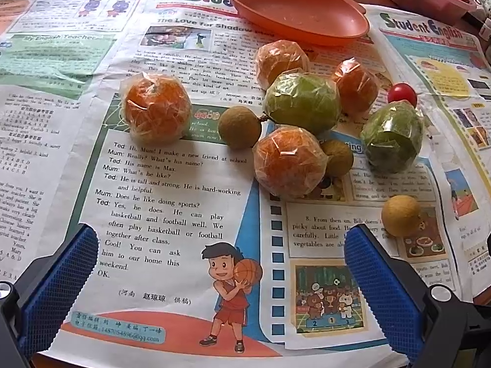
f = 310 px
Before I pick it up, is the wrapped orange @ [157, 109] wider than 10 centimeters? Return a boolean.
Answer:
false
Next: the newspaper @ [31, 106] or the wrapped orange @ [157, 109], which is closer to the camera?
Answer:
the wrapped orange
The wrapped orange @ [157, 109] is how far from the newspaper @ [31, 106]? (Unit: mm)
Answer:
109 millimeters
